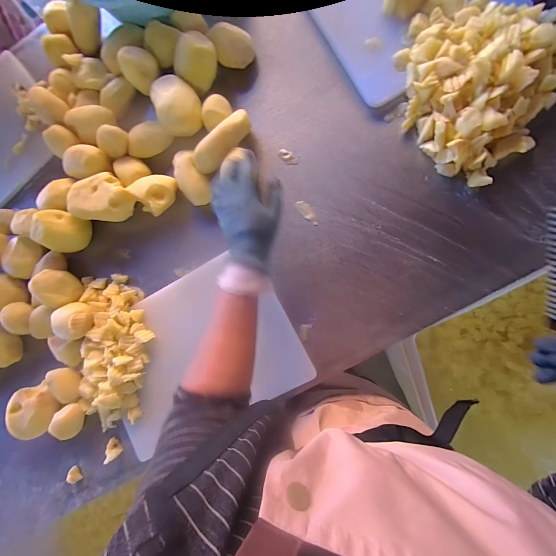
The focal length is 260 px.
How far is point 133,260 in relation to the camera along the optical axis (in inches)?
19.59

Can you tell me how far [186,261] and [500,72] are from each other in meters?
0.550

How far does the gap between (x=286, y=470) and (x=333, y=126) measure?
480 millimetres

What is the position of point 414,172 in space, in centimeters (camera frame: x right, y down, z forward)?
(21.8, -16.8, 42.1)

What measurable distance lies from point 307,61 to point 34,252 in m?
0.607

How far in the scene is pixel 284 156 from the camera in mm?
455

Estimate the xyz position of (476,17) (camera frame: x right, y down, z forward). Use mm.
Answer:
(286, -375, 380)

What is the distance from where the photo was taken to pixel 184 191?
0.458 metres

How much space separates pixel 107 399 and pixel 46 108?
1.691ft

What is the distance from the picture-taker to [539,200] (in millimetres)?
391

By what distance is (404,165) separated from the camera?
16.74 inches

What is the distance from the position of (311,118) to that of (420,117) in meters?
0.174

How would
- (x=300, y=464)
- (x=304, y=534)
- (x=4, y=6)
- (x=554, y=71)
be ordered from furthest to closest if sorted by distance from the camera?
(x=4, y=6) → (x=554, y=71) → (x=300, y=464) → (x=304, y=534)

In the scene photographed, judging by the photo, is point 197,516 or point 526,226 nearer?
point 197,516

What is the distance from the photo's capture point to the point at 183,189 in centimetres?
45.7

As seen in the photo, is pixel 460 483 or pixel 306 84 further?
pixel 306 84

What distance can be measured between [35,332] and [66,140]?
1.179 feet

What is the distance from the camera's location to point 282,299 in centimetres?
43.9

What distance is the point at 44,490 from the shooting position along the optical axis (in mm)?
501

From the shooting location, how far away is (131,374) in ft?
1.491

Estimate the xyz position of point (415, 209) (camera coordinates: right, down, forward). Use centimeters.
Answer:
(21.6, -10.9, 41.5)

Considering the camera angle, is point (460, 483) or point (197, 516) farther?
point (460, 483)

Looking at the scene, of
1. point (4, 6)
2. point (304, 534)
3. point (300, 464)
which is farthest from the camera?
point (4, 6)
